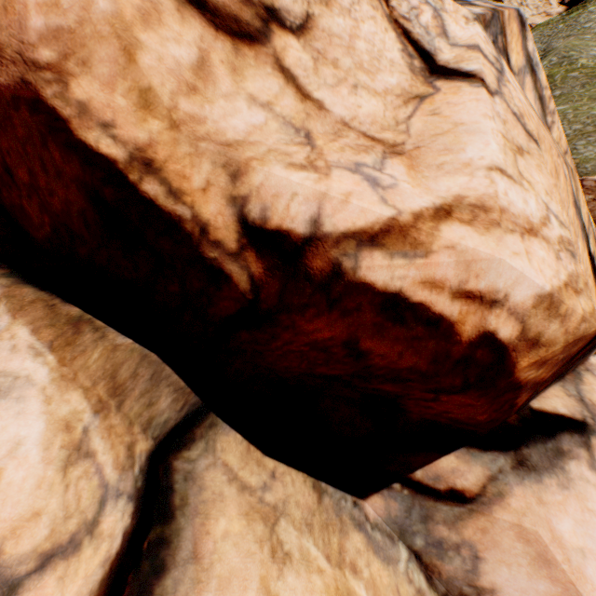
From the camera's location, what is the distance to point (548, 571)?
3.56m

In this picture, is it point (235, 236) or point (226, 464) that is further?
point (226, 464)

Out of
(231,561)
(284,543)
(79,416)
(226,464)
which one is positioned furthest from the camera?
(226,464)

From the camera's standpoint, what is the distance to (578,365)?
195 inches

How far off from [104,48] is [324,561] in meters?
5.84

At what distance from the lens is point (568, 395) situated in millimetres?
4590

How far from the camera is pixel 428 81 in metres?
5.10

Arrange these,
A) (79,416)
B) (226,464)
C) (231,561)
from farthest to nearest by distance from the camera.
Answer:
1. (226,464)
2. (231,561)
3. (79,416)

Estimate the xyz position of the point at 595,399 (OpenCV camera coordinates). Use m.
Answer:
(4.54, 1.56, 4.55)

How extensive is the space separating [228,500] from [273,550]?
2.46ft

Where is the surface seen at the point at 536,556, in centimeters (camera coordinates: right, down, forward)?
(291, 315, 363)

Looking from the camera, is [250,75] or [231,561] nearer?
[231,561]

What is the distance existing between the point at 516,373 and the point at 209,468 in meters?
3.97

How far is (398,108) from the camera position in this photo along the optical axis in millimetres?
4699

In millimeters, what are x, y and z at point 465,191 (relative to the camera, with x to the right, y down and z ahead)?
(2034, -1298, 3627)

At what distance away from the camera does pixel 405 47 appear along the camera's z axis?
17.1ft

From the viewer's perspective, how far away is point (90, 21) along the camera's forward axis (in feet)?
8.61

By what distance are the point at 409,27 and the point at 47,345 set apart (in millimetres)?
7530

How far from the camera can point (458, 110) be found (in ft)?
14.9

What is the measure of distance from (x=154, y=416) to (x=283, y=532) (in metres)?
2.13

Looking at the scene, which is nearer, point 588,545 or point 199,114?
point 199,114

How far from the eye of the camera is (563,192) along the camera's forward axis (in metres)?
7.14

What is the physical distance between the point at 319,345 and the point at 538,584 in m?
3.90
